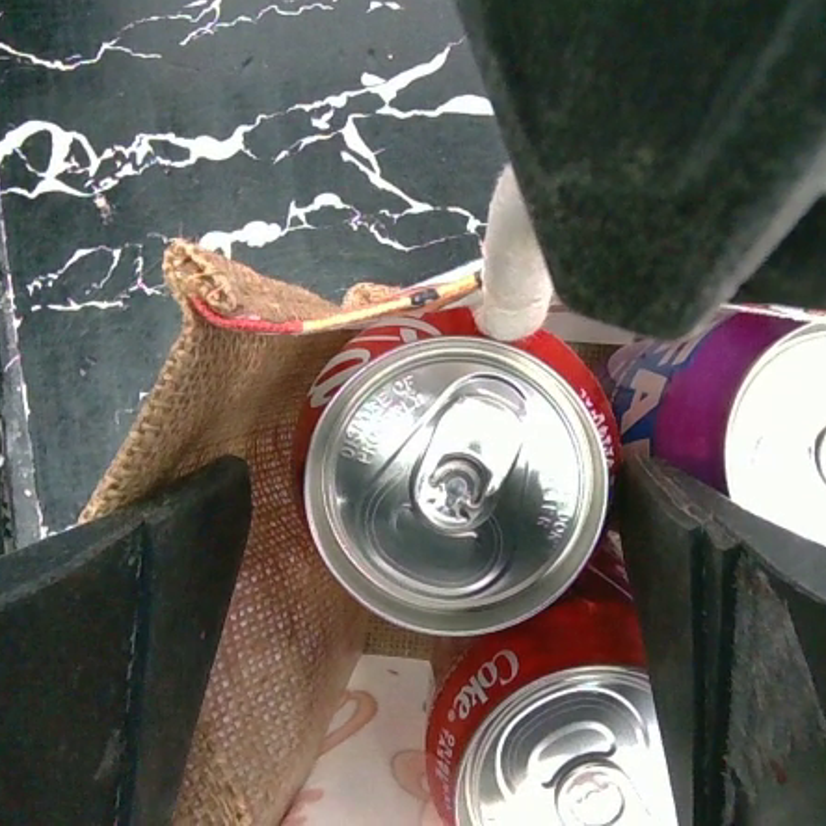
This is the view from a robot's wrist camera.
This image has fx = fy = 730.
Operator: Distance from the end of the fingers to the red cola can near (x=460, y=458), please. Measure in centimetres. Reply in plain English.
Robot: Close to 2.2 cm.
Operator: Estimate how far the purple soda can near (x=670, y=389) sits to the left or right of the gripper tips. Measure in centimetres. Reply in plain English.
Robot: My estimate is 4.7 cm to the right.
